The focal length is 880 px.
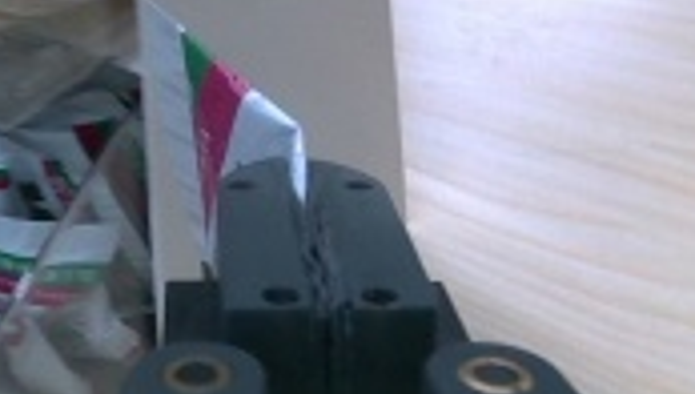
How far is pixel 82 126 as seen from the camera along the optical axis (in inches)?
8.34

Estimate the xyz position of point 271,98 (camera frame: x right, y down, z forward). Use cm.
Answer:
(-2.2, -2.7, 24.3)

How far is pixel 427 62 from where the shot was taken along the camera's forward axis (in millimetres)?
419

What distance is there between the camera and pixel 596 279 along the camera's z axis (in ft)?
1.028

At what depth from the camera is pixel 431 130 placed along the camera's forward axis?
0.383 m

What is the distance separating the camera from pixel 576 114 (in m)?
0.380

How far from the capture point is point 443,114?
0.389 m

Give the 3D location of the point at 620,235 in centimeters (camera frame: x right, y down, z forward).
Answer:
(9.5, 1.3, 32.7)

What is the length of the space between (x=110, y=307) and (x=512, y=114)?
0.707ft

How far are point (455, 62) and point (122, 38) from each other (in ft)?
0.777

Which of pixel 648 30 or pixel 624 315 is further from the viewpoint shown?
pixel 648 30

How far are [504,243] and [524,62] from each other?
4.50 inches

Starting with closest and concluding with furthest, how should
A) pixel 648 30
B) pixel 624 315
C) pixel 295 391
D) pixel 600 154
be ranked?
pixel 295 391
pixel 624 315
pixel 600 154
pixel 648 30

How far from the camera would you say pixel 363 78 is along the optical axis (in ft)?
0.907

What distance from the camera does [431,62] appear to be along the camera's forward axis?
419 mm

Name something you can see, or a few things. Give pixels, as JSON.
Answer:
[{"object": "sachet", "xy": [218, 106]}]

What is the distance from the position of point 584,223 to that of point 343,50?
0.406 ft

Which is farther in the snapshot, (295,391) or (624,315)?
(624,315)
